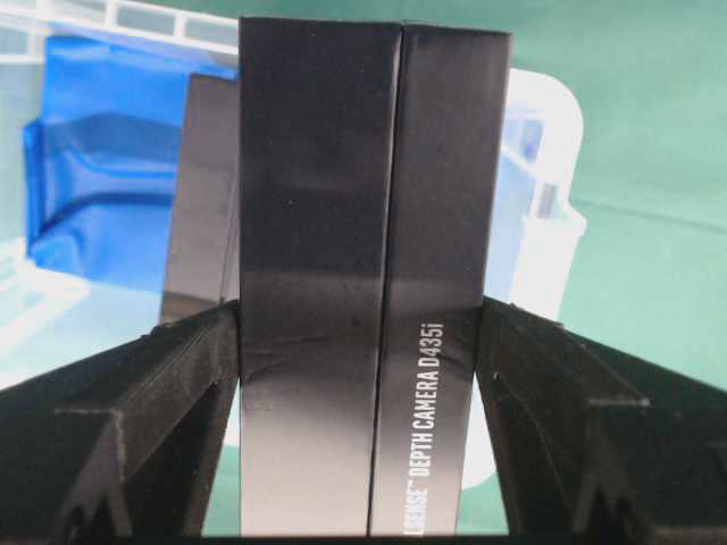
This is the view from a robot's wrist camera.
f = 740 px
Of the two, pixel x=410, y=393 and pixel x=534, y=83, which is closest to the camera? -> pixel x=410, y=393
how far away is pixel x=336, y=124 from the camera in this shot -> 12.8 centimetres
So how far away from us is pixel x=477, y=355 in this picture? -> 14.2 centimetres
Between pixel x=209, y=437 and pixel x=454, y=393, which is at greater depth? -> pixel x=454, y=393
